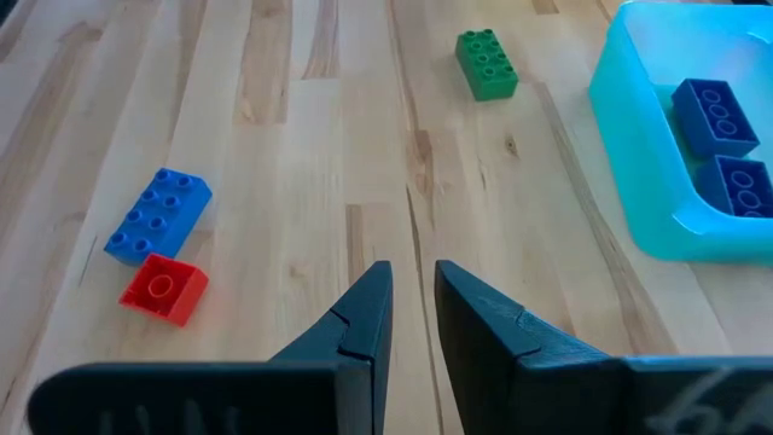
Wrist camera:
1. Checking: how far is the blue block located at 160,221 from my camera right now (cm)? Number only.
23.9
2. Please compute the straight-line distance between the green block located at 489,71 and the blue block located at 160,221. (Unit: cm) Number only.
26.0
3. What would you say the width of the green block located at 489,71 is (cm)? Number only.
3.5
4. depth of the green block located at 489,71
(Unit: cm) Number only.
31.1
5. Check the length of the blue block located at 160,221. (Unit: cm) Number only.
6.4
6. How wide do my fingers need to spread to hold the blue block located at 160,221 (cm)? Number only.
3.7
